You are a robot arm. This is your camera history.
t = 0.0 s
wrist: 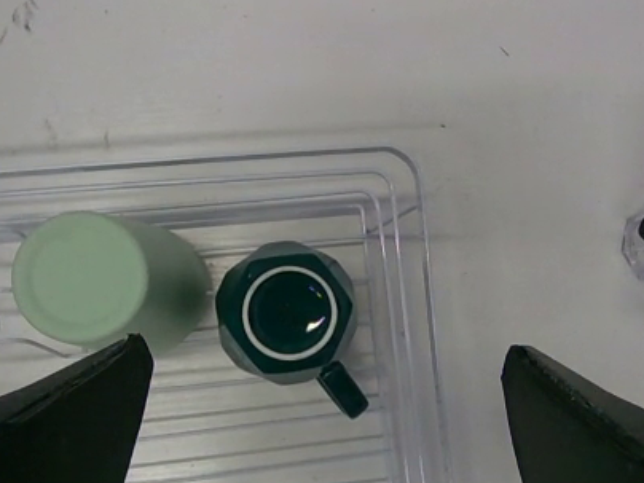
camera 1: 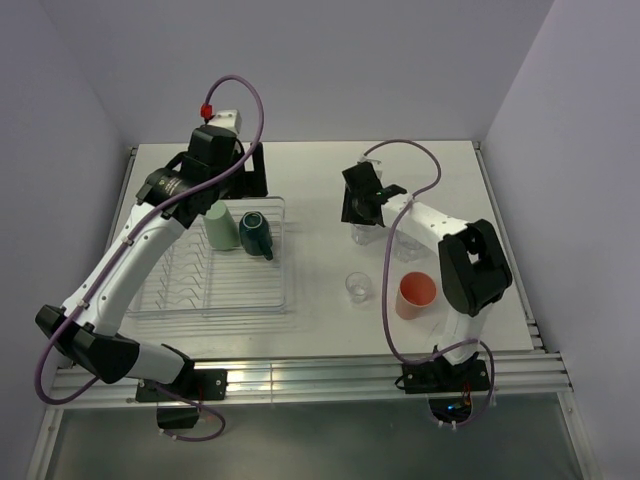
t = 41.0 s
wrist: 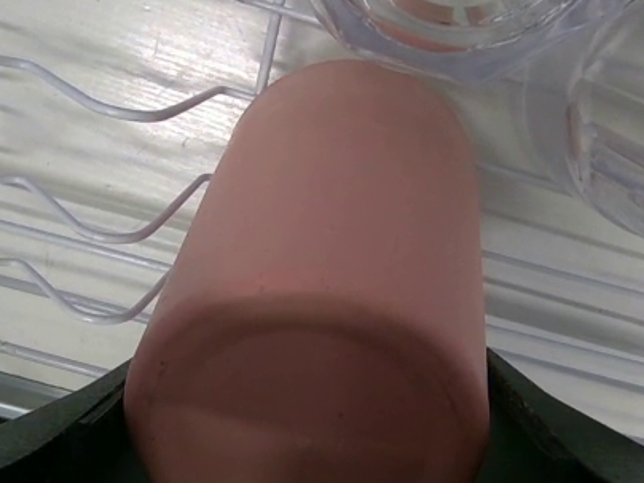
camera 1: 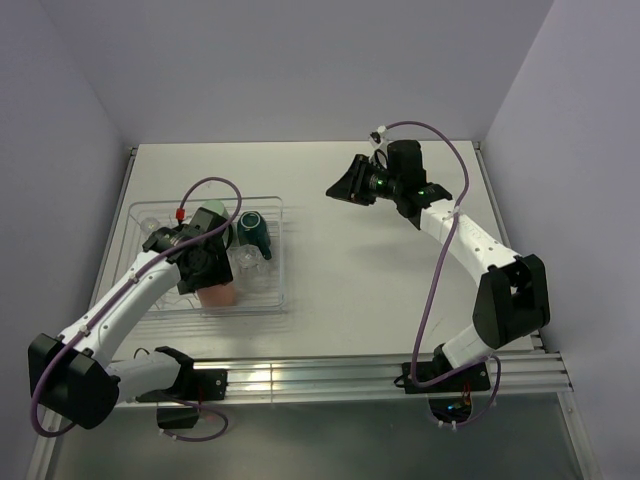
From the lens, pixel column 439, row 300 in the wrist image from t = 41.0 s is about 10cm away.
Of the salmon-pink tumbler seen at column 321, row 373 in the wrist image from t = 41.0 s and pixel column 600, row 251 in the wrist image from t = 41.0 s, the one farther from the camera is pixel column 600, row 251 in the wrist image from t = 41.0 s.
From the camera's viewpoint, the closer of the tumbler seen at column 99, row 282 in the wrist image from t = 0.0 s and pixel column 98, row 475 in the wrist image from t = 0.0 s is pixel column 98, row 475 in the wrist image from t = 0.0 s.
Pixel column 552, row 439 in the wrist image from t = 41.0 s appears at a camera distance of 9cm.
